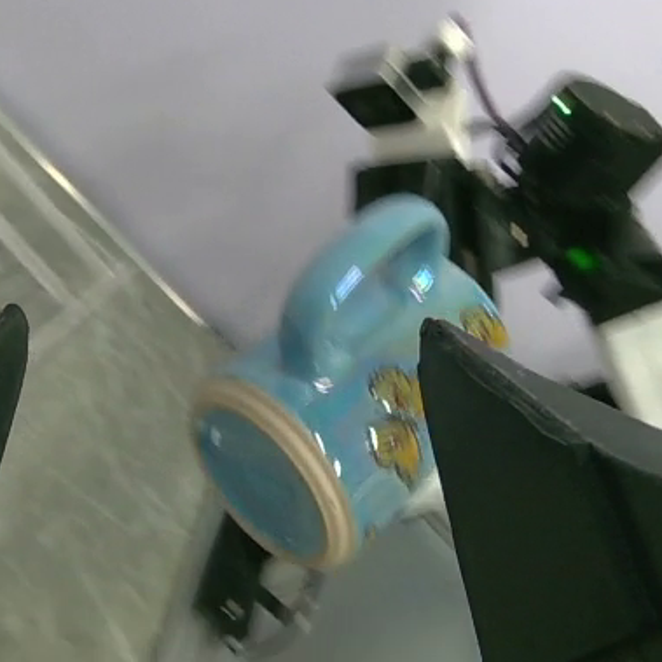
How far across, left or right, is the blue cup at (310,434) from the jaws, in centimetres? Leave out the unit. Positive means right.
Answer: 2.6
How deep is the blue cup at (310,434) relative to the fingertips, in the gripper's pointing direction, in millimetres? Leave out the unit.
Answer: 14
